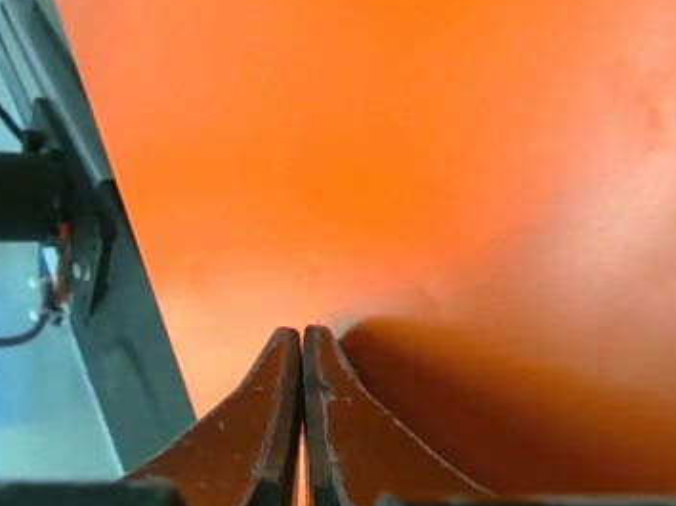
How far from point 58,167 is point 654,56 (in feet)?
1.547

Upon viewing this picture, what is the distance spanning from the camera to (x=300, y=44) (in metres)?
0.156

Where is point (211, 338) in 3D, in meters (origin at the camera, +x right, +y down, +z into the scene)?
(-0.033, 0.022, 0.196)

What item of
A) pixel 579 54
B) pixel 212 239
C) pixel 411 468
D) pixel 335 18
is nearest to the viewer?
pixel 411 468

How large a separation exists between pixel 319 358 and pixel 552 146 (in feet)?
0.163

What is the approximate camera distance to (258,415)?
0.321 ft

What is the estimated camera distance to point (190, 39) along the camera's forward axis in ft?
0.659

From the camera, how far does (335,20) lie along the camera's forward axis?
14.6cm

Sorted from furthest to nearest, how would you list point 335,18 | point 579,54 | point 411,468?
point 335,18, point 579,54, point 411,468

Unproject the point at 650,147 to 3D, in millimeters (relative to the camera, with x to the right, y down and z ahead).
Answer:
(39, -13, 94)

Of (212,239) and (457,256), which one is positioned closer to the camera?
(457,256)

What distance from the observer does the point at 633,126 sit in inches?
3.77

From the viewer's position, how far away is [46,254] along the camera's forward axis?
1.870ft

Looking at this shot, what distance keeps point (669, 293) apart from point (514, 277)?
24 millimetres

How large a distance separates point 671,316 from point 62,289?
0.492 meters

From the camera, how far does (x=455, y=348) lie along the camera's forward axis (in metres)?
0.122

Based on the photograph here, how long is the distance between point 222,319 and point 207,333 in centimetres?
1.0

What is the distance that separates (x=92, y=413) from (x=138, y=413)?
3.62 inches

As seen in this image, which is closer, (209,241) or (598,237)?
(598,237)

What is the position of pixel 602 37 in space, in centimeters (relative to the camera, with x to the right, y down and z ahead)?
(3.5, -2.9, 9.9)

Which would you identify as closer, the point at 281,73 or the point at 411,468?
the point at 411,468

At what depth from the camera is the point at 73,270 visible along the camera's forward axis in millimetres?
483

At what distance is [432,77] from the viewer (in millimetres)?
125
